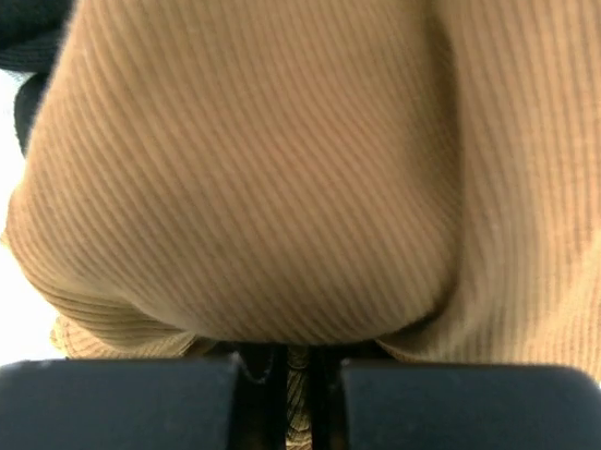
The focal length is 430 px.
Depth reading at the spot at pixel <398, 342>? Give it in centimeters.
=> 8.5 cm
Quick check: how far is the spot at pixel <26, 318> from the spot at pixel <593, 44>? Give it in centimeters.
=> 27.0 cm
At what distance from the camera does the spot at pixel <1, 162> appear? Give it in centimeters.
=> 19.6 cm
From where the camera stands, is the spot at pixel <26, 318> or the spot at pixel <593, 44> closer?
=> the spot at pixel <593, 44>
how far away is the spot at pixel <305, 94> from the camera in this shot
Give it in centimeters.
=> 7.5 cm
